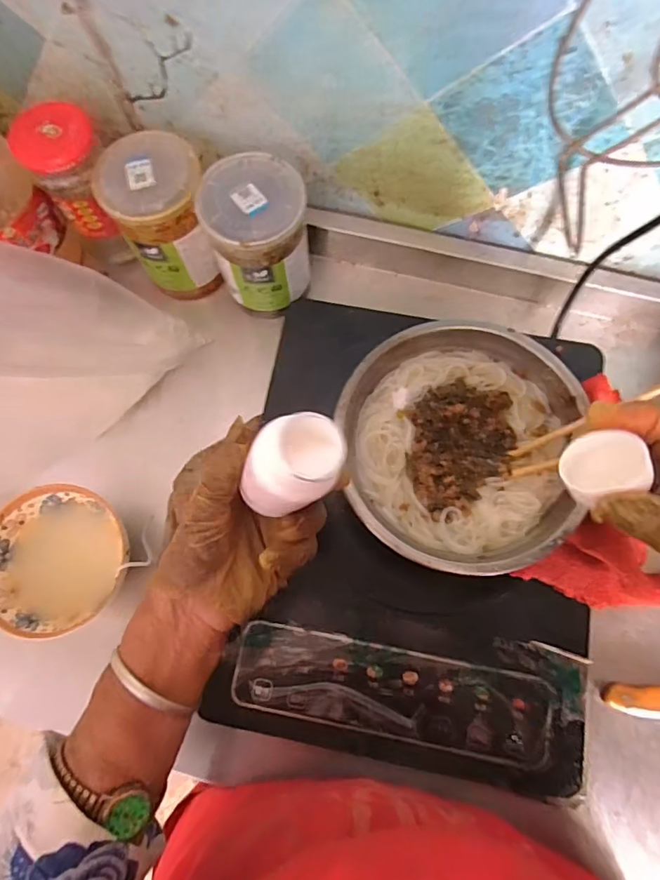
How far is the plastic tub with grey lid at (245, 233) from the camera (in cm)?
45.1
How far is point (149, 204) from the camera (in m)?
0.422
